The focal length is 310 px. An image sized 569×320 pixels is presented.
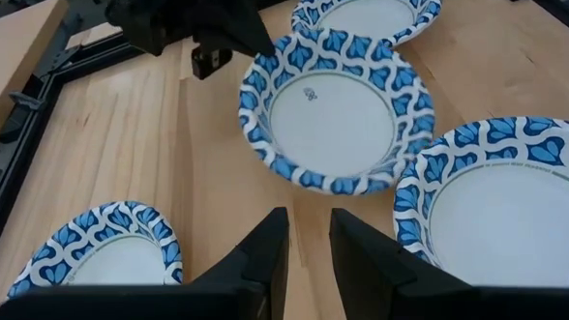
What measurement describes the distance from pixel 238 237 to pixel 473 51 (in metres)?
0.336

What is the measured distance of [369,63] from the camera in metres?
0.307

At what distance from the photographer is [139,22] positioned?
10.97 inches

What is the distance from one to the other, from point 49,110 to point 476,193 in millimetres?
653

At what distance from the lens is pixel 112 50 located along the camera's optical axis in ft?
1.917

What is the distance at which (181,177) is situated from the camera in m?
0.378

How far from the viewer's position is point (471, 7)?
40.4 cm

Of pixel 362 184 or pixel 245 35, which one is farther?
pixel 245 35

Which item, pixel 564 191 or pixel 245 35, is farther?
pixel 245 35

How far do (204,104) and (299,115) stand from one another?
0.629 feet

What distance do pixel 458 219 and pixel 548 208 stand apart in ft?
0.217

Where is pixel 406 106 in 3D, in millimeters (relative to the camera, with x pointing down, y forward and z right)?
(-49, 287, 112)

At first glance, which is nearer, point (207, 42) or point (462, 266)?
point (462, 266)

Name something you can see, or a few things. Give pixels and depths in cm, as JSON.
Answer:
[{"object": "bowl", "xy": [332, 117], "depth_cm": 30.4}]

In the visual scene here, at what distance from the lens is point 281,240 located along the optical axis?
3.08 inches

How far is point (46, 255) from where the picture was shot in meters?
0.315

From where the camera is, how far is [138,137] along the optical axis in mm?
446

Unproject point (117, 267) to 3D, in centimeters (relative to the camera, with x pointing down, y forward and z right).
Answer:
(11.0, 31.8, -17.1)
